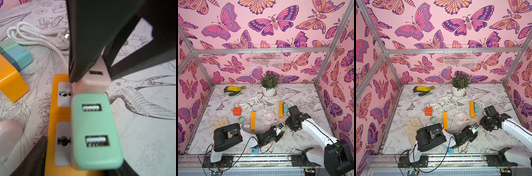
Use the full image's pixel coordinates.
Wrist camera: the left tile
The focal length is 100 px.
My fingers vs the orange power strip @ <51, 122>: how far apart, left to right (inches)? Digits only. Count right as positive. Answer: -0.8
